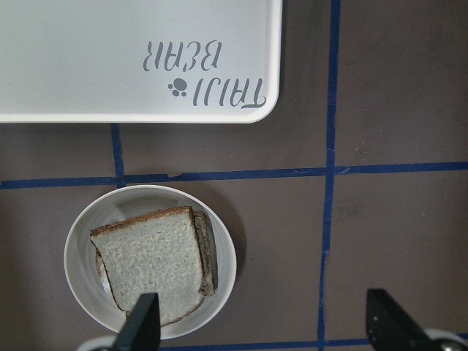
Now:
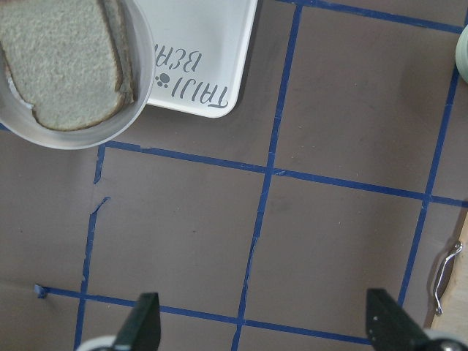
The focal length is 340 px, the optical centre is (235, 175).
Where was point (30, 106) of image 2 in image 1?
moved
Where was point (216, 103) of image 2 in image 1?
[252, 102]
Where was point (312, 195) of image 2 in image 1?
[387, 190]
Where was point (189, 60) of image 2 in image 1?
[207, 54]
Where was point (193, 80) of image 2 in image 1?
[217, 79]
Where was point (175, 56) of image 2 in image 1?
[187, 53]
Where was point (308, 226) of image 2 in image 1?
[386, 226]
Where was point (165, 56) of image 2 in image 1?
[175, 56]
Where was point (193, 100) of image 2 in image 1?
[221, 105]
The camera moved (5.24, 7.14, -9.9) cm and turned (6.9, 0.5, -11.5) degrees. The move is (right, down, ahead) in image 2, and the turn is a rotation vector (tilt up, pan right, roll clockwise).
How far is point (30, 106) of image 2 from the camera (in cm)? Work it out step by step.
In image 1: it moved, so can't triangulate
Estimated depth ≈ 34.5 cm
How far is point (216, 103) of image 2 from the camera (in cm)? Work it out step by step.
In image 1: (252, 102)
Lens distortion: small
Without the rotation = (252, 102) rotated by (-6.9, -0.5, 11.5) degrees = (259, 148)
Parallax in y = 148 − 103 = 45 px
Pixels from centre = 148 − 175 = -27 px
Depth = (focal length × move down − pixels from centre × move ahead) ÷ parallax = (340 × 7.14 − (-27) × (-9.9)) ÷ 45 = (2427.6 − 267.3) ÷ 45 = 2160.3 ÷ 45 = 48.0 cm
